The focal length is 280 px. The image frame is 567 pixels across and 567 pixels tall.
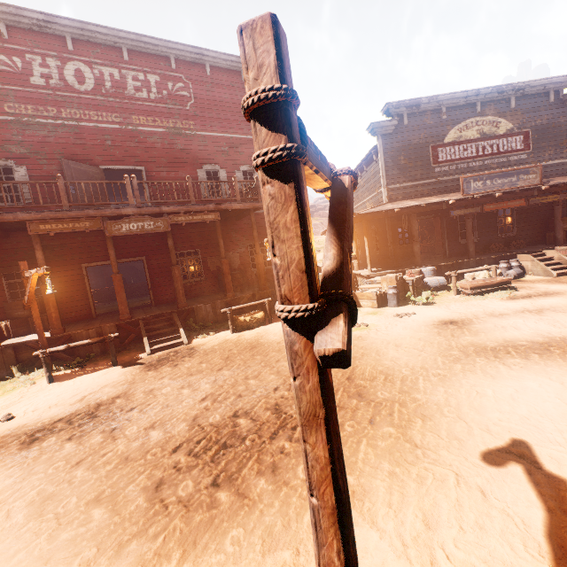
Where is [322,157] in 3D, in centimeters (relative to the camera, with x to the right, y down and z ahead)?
(23, -75, 169)

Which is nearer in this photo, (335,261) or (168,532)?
(335,261)

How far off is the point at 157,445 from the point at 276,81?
189 inches

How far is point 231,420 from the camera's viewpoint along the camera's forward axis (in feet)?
15.0

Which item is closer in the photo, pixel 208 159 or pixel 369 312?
pixel 369 312

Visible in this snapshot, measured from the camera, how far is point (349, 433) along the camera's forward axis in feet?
12.5

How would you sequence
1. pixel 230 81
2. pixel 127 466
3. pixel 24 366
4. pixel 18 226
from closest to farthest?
pixel 127 466 < pixel 24 366 < pixel 18 226 < pixel 230 81

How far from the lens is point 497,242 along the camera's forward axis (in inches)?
578

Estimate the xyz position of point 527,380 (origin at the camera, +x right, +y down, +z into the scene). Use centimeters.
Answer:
(382, 152, 443)

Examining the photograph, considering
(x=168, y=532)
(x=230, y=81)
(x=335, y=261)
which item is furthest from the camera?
(x=230, y=81)

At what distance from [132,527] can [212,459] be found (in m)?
1.05

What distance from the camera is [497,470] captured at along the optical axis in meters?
2.91

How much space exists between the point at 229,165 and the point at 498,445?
15.1 metres

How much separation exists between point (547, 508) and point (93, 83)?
1739cm

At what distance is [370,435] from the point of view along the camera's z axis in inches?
146

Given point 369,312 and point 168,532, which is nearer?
point 168,532

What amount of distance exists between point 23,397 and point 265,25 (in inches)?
368

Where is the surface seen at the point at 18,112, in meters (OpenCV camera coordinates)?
(-10.08, -6.51, 10.77)

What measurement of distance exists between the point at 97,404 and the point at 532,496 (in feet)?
22.9

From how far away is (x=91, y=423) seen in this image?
5.11m

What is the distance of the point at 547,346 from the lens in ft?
18.0

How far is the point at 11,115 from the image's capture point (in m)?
10.7

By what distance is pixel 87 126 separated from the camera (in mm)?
11836
